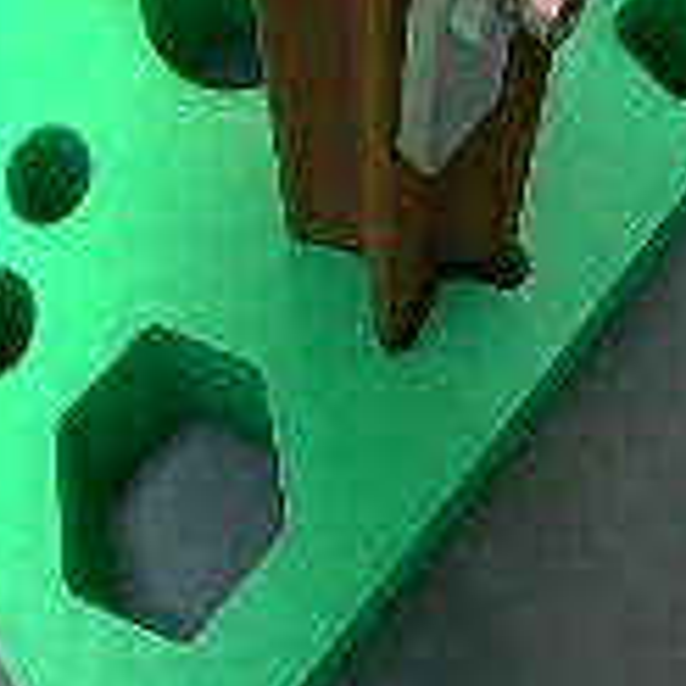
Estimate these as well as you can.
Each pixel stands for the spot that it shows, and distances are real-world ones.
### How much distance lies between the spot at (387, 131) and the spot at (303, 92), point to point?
approx. 2.1 cm

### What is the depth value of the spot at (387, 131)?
approx. 14.7 cm

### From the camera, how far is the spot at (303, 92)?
approx. 15.9 cm

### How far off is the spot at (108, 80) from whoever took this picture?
approx. 22.4 cm

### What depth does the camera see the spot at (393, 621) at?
approx. 23.5 cm

